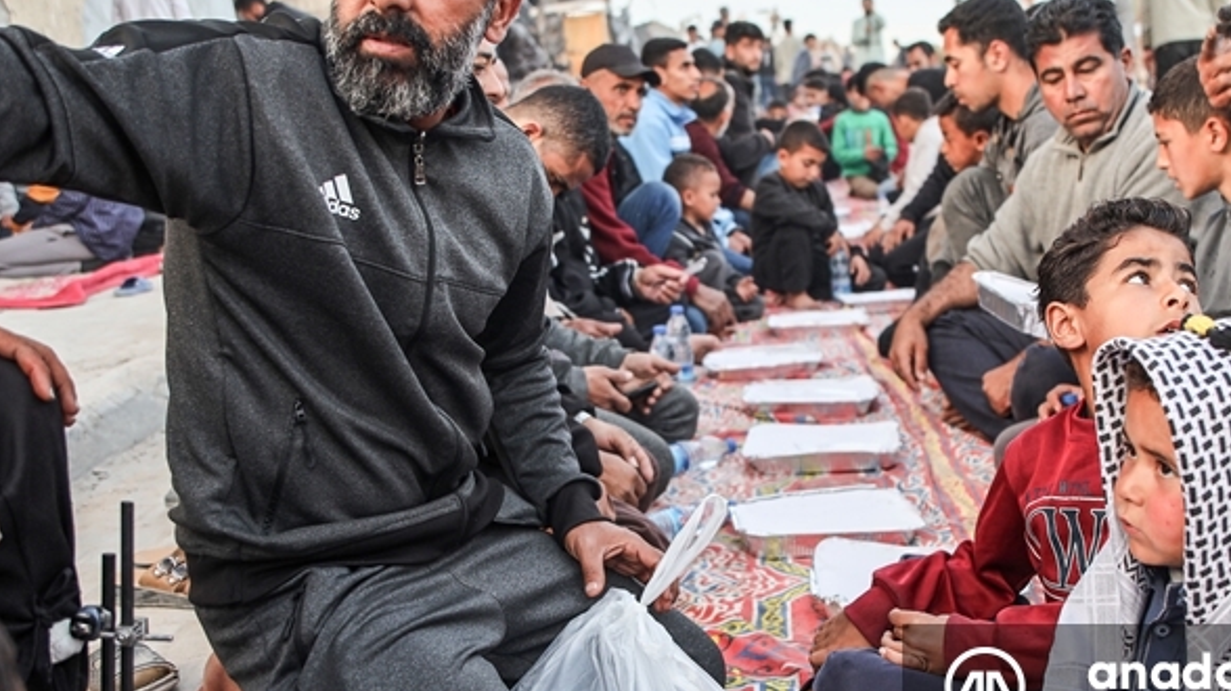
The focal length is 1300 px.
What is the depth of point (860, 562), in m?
3.377
